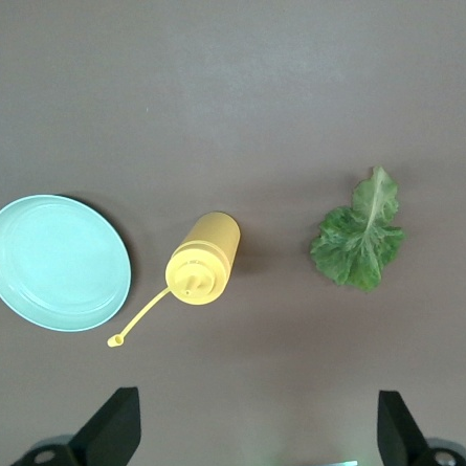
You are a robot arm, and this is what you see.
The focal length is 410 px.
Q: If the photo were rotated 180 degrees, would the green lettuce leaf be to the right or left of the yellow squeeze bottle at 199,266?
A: Left.
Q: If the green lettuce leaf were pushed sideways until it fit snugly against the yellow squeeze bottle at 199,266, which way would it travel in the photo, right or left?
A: Left.
